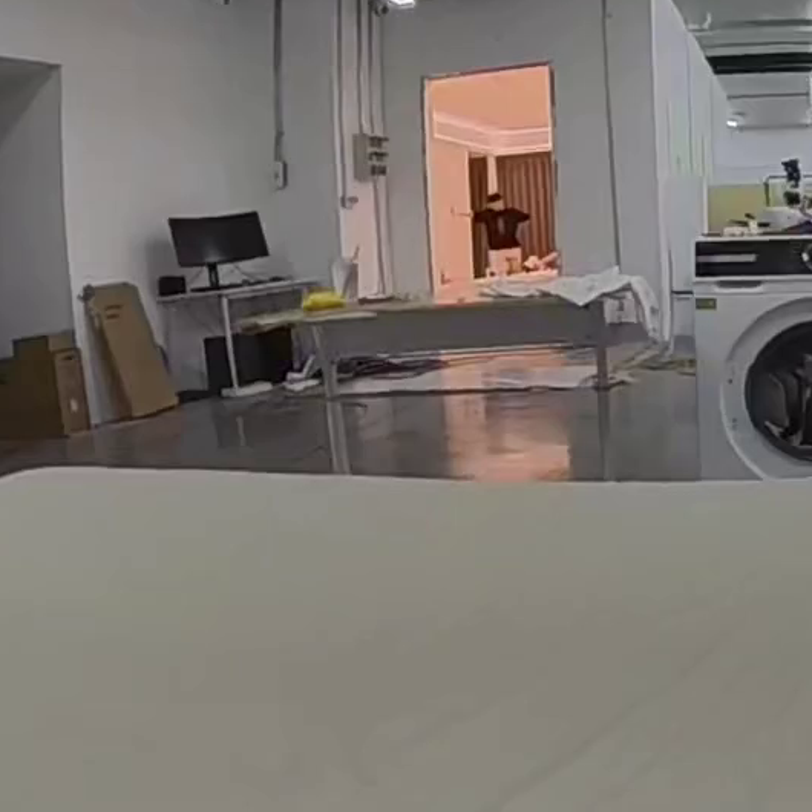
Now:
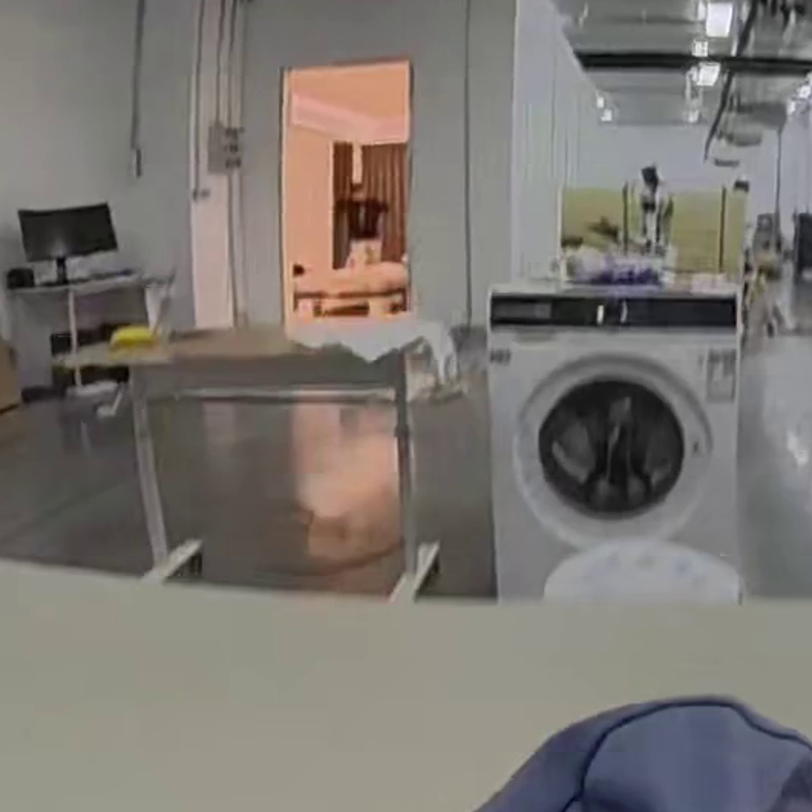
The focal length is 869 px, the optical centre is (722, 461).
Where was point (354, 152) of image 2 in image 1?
[489, 163]
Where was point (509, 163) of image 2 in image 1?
[653, 161]
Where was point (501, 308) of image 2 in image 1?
[707, 255]
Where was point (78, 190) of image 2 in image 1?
[226, 200]
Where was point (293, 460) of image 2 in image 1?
[450, 447]
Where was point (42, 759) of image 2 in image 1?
[332, 605]
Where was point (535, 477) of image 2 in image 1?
[742, 423]
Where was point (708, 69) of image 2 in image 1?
out of view
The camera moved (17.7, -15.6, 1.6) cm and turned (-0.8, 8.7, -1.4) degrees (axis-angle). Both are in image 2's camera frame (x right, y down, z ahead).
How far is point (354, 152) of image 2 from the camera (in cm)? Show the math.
Same point in image 1: (489, 163)
Lens distortion: too large to triangulate
Estimated depth ≈ 664.8 cm
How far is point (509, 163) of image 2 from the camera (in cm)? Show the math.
Same point in image 1: (653, 161)
Lens distortion: too large to triangulate
Estimated depth ≈ 638.4 cm
